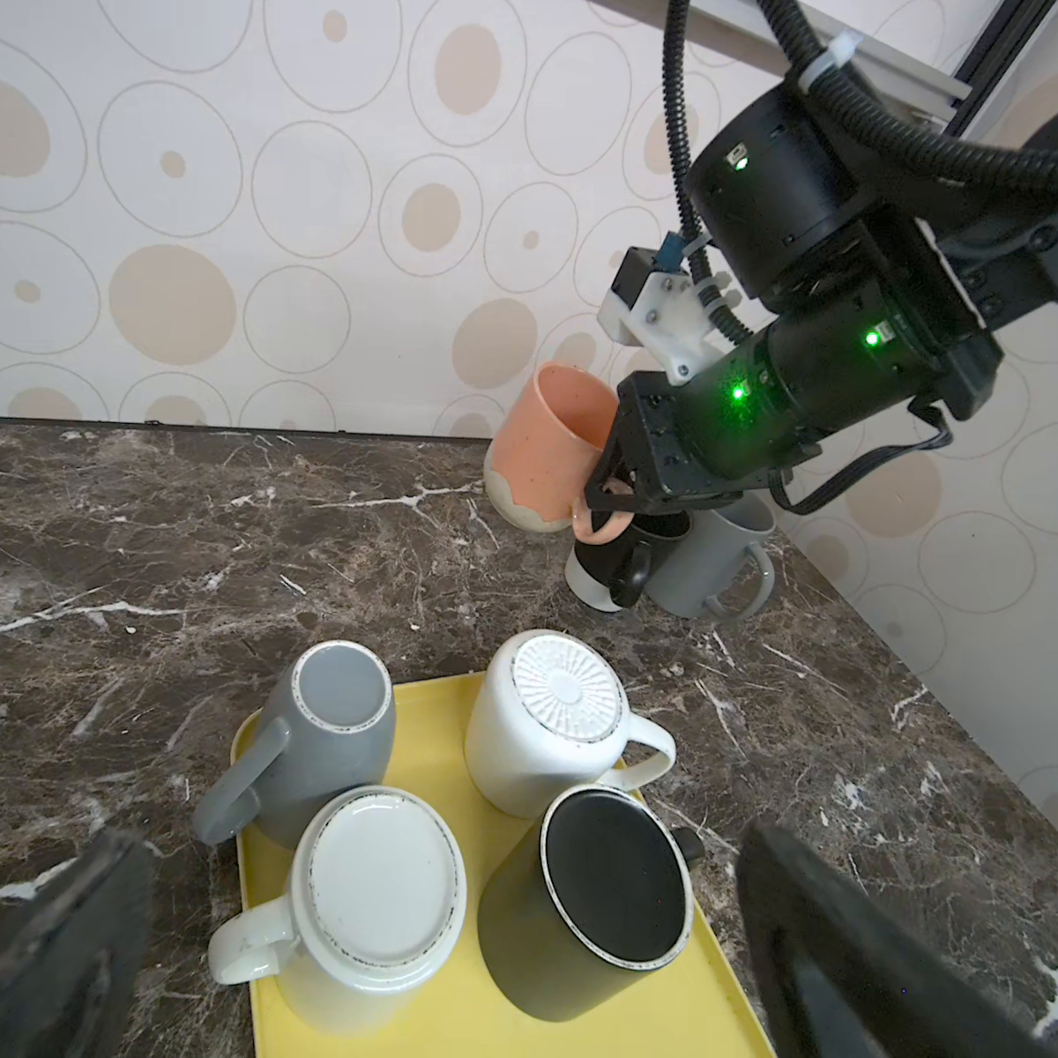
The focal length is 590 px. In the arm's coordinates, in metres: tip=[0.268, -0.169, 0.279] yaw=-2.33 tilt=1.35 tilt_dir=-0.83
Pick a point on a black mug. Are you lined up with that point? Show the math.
Black mug: pixel (622, 558)
Where the gripper would land, going straight down: below the image
Offset right in the image ~ 0.220 m
Offset up in the image ~ 0.330 m
Image right, in the arm's axes = (cos(yaw), sin(yaw)) = (cos(-2.33), sin(-2.33)) = (-0.688, -0.725)
Image up, in the arm's axes = (-sin(yaw), cos(yaw)) = (0.725, -0.688)
Move = offset right * image right + offset up * image up = 0.220 * (-0.688, -0.725) + 0.330 * (0.725, -0.688) = (0.088, -0.387) m
New position = tip + move = (0.268, -0.169) + (0.088, -0.387) = (0.356, -0.556) m
Distance to move = sqrt(0.088**2 + (-0.387)**2) = 0.397 m
Lined up (within 0.02 m)? 0.397 >= 0.02, so no
